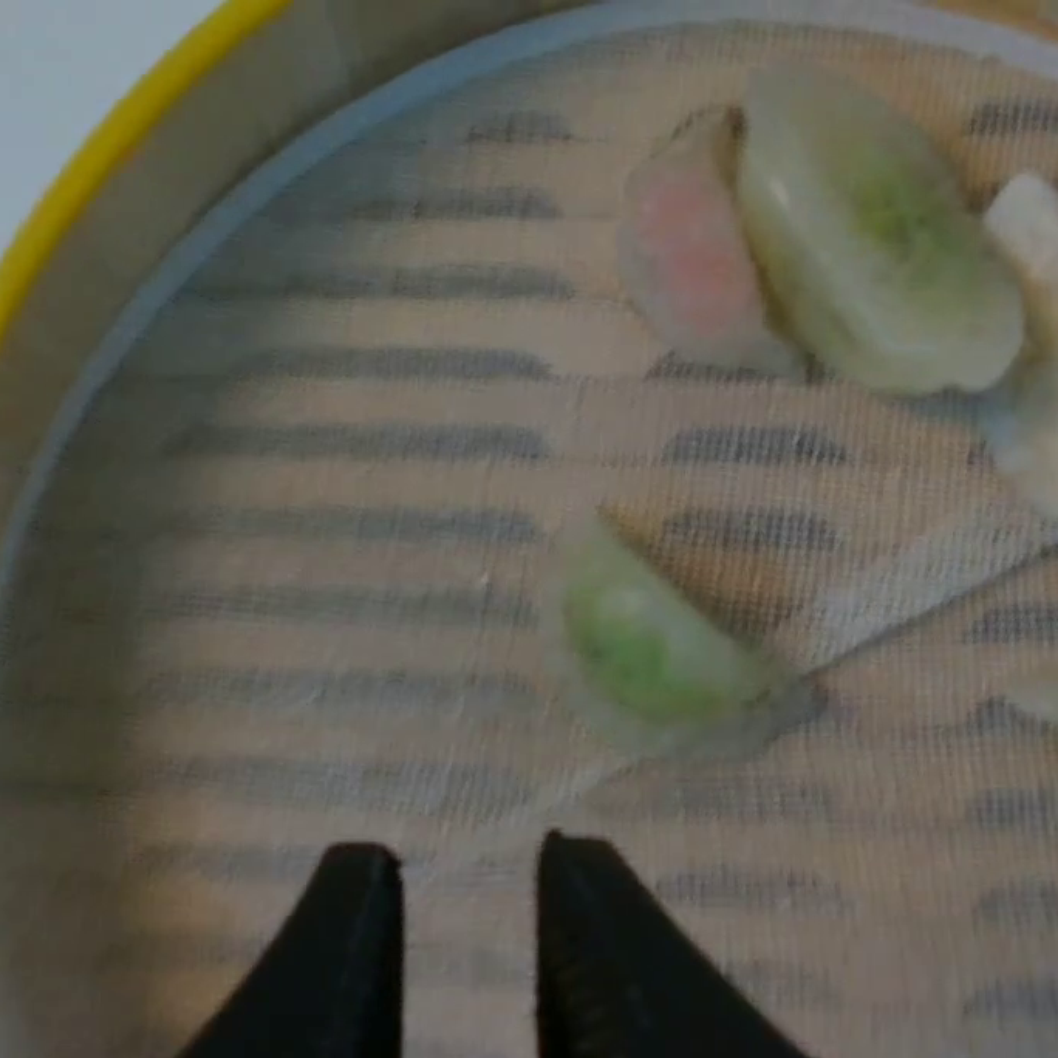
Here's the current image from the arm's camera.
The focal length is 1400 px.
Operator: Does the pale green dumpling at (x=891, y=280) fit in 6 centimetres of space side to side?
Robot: yes
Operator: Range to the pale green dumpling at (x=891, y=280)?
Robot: 21.2 centimetres
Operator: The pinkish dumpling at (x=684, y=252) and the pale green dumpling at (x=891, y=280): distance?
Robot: 3.2 centimetres
